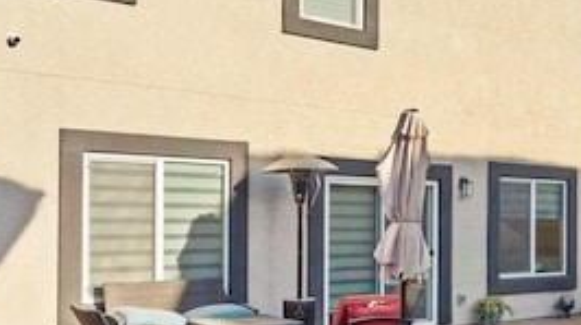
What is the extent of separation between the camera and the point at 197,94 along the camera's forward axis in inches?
390

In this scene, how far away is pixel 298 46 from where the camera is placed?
10.7m

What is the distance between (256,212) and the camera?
10.2 meters

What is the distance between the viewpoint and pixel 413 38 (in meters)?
11.8

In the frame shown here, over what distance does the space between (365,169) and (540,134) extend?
13.3ft

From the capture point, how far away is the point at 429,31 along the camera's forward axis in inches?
470

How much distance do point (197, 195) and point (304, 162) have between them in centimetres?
146

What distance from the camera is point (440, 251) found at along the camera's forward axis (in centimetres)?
1169

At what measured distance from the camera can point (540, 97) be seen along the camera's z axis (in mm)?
13061

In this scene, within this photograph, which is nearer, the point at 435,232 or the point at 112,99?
the point at 112,99

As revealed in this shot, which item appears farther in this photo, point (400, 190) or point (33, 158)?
point (33, 158)

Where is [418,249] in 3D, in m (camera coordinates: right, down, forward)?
(1.32, 0.90, 7.38)

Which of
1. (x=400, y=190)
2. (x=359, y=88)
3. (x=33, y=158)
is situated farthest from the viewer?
(x=359, y=88)

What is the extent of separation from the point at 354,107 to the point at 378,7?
65.4 inches

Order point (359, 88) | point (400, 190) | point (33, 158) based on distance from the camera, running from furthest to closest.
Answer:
point (359, 88) → point (33, 158) → point (400, 190)

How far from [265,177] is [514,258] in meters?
5.14

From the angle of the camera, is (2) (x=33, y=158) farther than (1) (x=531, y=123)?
No

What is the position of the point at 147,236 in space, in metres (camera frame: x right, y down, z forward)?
(-1.72, 0.94, 9.49)

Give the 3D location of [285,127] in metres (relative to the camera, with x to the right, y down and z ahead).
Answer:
(-0.04, -0.49, 10.50)

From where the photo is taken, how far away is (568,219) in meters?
13.2

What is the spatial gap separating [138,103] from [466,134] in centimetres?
549

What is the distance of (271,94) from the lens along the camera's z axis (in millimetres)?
10434

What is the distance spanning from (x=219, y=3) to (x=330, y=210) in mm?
3271
